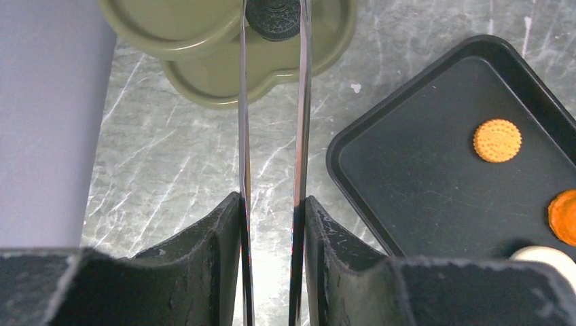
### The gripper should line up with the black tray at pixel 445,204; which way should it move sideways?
Right.

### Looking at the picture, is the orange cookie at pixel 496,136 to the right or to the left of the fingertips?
Right.

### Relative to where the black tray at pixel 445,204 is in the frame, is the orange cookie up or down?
Up.

